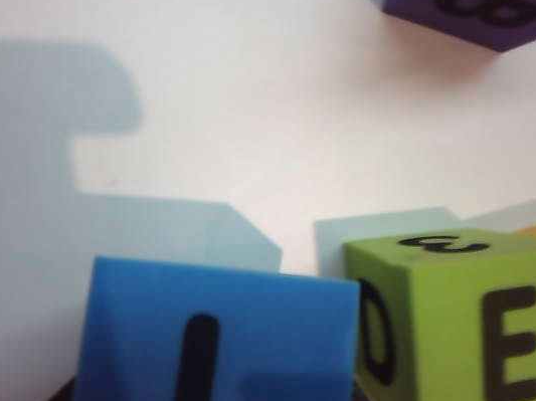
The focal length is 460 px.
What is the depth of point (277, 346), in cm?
8.5
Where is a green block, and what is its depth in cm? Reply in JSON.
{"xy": [467, 331], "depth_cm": 11.5}
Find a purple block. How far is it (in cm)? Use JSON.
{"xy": [500, 2], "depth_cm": 13.3}
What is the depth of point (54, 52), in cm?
15.0
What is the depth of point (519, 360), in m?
0.12
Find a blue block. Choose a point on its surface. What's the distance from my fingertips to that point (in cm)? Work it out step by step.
Where the fingertips would meet: at (215, 380), depth ≈ 9.5 cm
Blue block: at (196, 351), depth ≈ 8.5 cm
Ahead = object depth - fingertip depth = 8.5 - 9.5 = -1.0 cm
Right of the fingertips ≈ -0.2 cm
Down from the fingertips ≈ -0.9 cm
Straight-line distance = sqrt(ahead^2 + right^2 + down^2) = sqrt((-1.0)^2 + (-0.2)^2 + (-0.9)^2) = 1.4 cm
